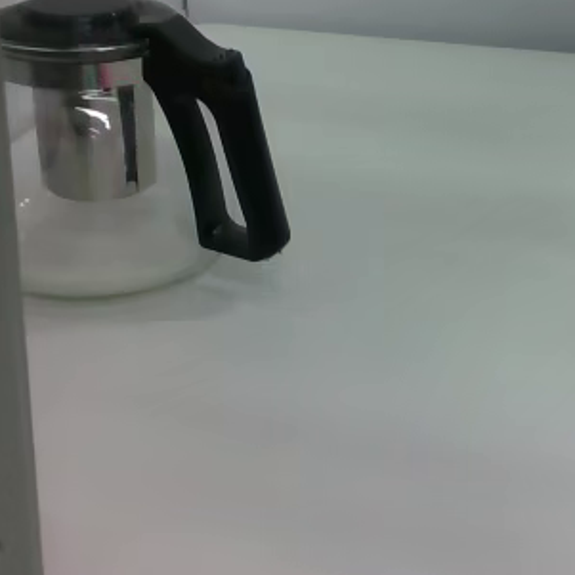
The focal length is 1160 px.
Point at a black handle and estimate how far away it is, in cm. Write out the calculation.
Position in the image: (186, 67)
Opposite edges: (178, 16), (259, 261)
Apparent size = √((259 - 178)² + (261 - 16)²) = 258 px
Real size ≈ 10.8 cm
Depth = focal length × real size / apparent size = 1160 × 10.8 / 258 = 48.6 cm
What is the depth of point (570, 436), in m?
0.419
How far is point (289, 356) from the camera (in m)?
0.466
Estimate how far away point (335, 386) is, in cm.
44.8
